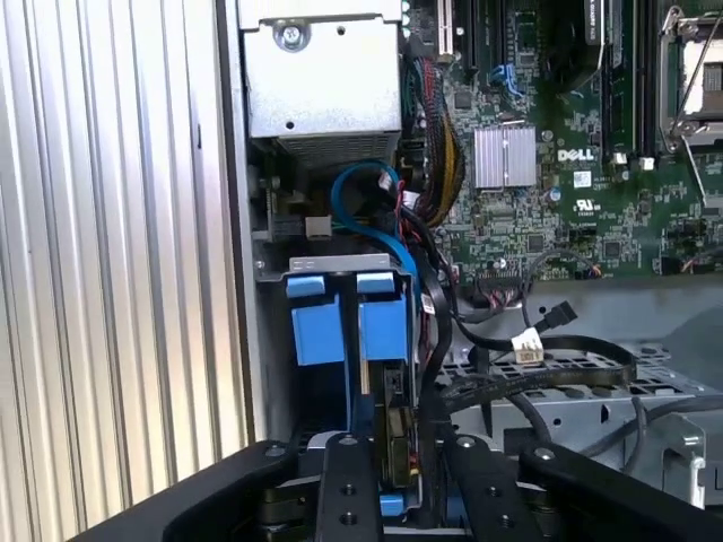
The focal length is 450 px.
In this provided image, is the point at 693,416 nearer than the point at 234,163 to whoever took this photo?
No

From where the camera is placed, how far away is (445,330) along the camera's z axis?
0.765 feet

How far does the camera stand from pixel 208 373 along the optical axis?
1.176 ft

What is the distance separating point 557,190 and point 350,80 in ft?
0.659

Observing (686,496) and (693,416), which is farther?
(693,416)

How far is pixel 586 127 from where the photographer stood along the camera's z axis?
1.055 feet

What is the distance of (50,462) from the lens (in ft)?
1.188

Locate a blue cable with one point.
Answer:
(338, 199)

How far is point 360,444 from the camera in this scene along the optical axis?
112 mm

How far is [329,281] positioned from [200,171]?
0.199m

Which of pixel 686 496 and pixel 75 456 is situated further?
pixel 75 456

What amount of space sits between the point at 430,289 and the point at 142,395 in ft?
0.862

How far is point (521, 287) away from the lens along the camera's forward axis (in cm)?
33.4

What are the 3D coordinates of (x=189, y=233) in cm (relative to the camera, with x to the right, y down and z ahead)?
(-13.5, -3.3, 34.9)

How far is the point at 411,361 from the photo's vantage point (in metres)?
0.206

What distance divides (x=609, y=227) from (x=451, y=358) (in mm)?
153

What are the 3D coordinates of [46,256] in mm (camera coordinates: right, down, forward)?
(-249, -15, 349)

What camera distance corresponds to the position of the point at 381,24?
178 mm

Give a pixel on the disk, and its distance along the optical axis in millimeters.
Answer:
(395, 424), 204 millimeters
